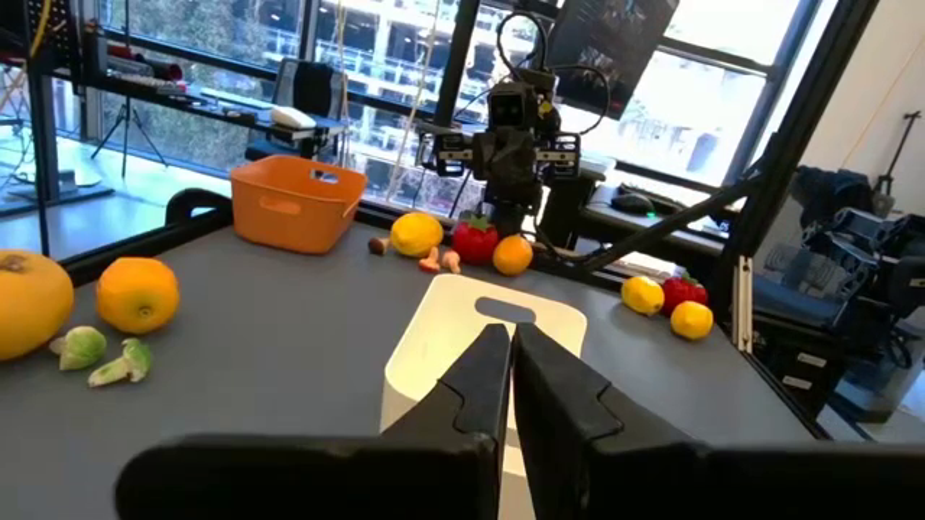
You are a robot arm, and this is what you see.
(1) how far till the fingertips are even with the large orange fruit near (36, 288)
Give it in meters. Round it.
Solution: 0.18 m
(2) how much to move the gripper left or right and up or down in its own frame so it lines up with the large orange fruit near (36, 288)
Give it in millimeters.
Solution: left 290 mm, then down 61 mm
